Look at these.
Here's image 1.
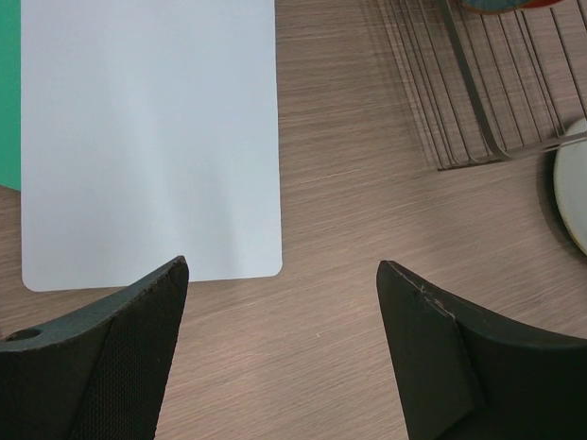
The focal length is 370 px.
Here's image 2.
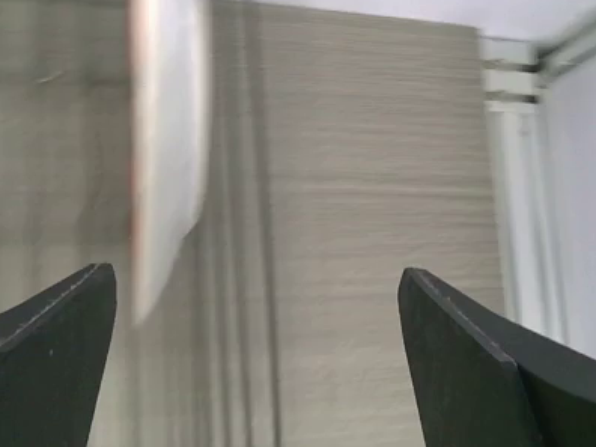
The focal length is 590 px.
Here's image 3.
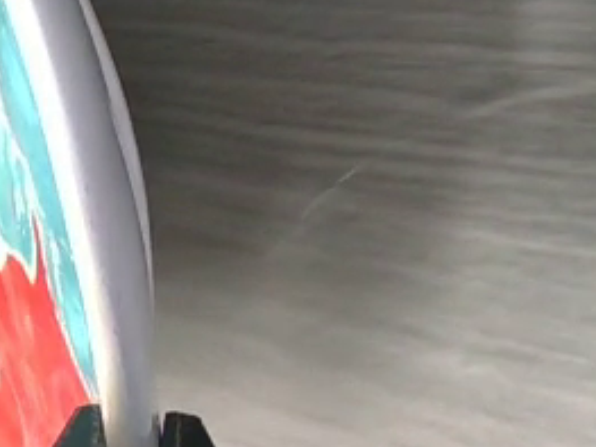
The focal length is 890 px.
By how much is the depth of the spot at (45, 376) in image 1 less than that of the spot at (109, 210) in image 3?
4.0 cm
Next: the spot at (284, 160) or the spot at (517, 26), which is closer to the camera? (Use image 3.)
The spot at (517, 26)
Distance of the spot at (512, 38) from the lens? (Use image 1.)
~51.2 cm
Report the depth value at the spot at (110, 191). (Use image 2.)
~39.5 cm
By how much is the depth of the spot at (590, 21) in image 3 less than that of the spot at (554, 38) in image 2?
36.5 cm
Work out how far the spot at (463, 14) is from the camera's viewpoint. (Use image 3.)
~18.4 cm
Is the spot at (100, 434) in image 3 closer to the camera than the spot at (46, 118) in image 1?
Yes
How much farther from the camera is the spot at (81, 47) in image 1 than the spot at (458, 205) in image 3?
12.1 cm
